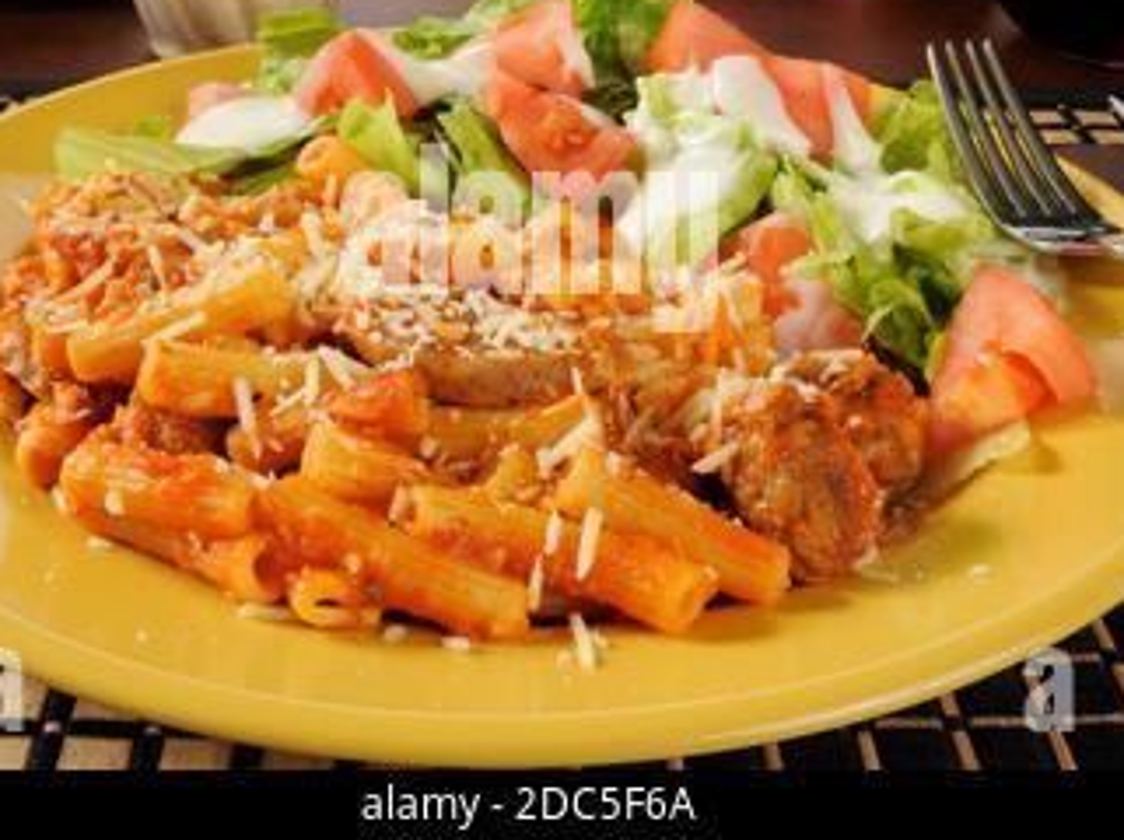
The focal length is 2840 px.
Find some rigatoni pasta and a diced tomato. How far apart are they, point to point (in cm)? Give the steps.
Rigatoni pasta: at (369, 439), depth ~ 52.9 cm
Diced tomato: at (1006, 358), depth ~ 55.9 cm
Gap across the image ~ 12.5 cm
Depth gap = 55.9 - 52.9 = 3.0 cm
Straight-line distance = sqrt(gap across the image**2 + depth gap**2) = sqrt(12.5**2 + 3.0**2) = 12.9 cm
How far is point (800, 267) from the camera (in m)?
0.60
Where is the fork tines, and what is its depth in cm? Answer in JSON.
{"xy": [1003, 145], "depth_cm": 64.4}
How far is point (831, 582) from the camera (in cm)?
51.6
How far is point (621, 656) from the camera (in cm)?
48.8
